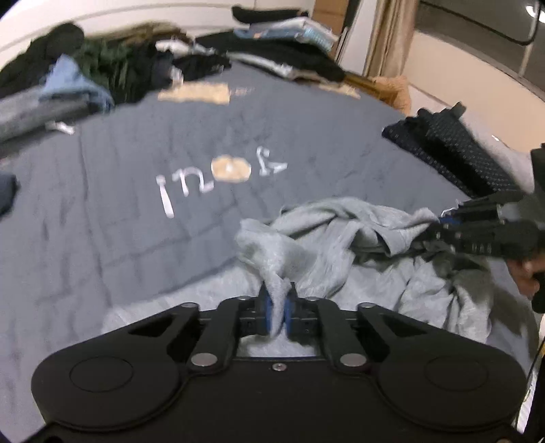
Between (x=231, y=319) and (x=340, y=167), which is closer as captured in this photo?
(x=231, y=319)

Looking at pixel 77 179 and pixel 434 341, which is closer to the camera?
pixel 434 341

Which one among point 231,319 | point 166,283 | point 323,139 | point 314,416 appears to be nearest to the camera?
point 314,416

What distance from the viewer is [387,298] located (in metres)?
0.194

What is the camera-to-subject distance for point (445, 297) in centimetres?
18.9

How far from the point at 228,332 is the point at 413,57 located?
177.6 centimetres

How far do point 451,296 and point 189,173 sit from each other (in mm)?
333

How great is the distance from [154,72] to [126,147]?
0.344 metres

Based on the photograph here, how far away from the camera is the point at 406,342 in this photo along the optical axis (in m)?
0.063

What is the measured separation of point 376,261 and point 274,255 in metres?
0.102

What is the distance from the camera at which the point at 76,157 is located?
0.298 metres

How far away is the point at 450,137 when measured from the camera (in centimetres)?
42.0

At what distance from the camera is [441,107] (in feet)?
3.836

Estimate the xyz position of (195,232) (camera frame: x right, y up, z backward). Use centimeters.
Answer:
(-8.4, -0.8, -24.5)

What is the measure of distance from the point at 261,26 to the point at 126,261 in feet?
3.367

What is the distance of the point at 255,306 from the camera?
0.352 ft

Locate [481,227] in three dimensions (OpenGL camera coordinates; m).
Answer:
(0.185, -0.002, -0.179)

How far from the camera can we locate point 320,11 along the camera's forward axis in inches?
54.61

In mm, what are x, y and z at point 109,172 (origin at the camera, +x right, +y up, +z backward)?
(-233, 71, -288)

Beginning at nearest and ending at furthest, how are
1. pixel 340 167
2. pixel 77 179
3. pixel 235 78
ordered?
pixel 77 179 < pixel 340 167 < pixel 235 78

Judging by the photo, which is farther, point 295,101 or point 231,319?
point 295,101

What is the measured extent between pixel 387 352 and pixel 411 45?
70.50 inches

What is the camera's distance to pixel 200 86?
627 mm
